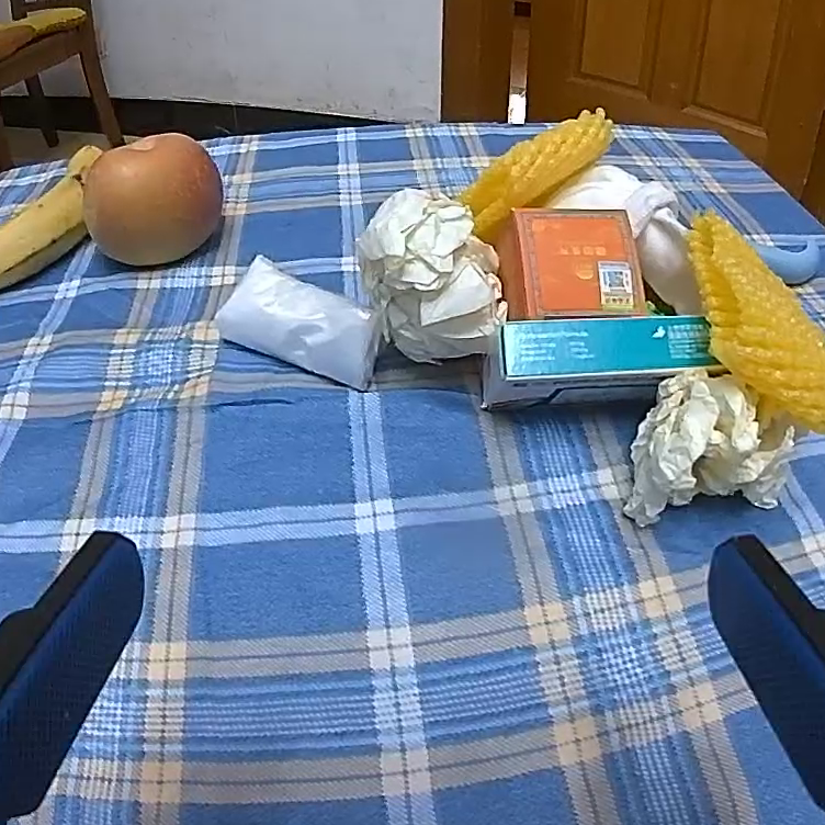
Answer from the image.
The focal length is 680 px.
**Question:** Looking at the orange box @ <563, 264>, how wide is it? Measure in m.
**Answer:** 0.05

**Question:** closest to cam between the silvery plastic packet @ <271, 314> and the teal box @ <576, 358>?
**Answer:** teal box

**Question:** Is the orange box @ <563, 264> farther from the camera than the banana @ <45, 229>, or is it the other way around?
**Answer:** banana

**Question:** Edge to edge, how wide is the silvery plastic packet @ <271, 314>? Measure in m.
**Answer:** 0.03

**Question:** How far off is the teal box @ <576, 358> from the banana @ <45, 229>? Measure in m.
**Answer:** 0.28

